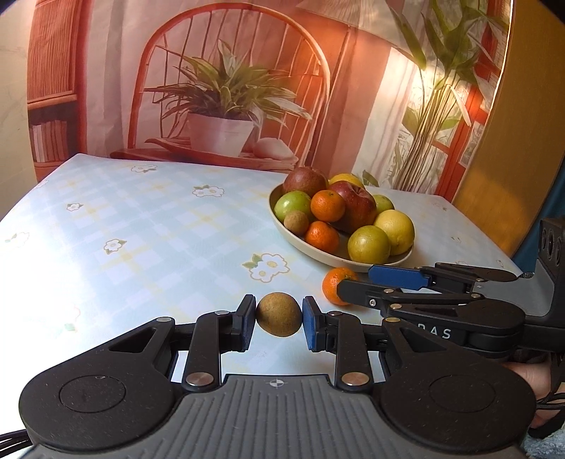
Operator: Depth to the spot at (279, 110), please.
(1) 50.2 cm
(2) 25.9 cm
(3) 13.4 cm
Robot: 1
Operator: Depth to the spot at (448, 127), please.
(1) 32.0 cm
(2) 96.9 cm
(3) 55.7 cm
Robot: 3
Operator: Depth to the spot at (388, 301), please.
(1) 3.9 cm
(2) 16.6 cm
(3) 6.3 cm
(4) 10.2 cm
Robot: 2
